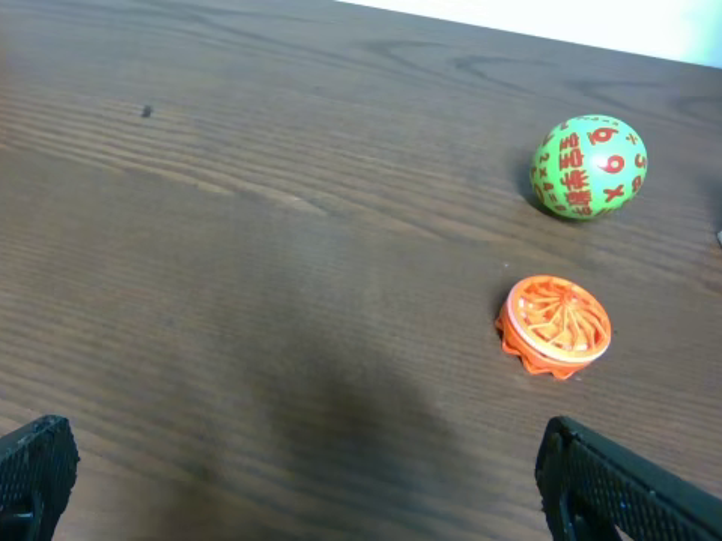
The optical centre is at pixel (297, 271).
State the position of the green ball relative to the fingertips of the gripper as x, y, z values in cm, with the camera axes being x right, y forward, z up.
=> (17.2, 19.3, 9.4)
Find x, y, z, in cm, such that the toy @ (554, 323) is at the fingertip point plus (x, y, z) along the camera axes x right, y forward, z up.
=> (12.8, 14.7, 0.8)
